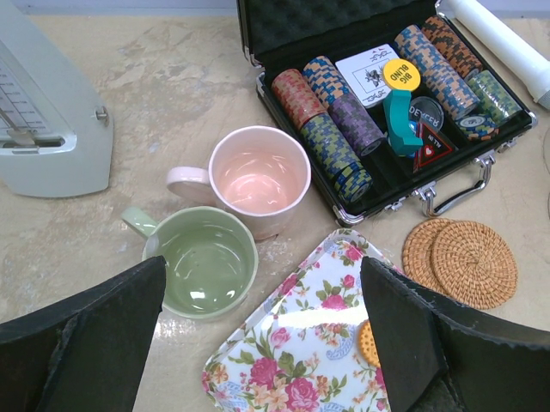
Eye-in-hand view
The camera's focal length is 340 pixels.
- If you stuck a marker halfway between the white metronome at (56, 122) and the green cup at (207, 248), which side of the marker would the white metronome be on, right or left?
= left
- Mirror this picture across its horizontal midline: is the white metronome now right or left of centre?
= left
- If you rotated this photo by 180 degrees, would the white metronome be the higher of the two, compared with the green cup at (207, 248)?
= no
- If this photo were turned upside down, which would then appear higher in it: the white metronome or the green cup at (207, 248)?
= the green cup
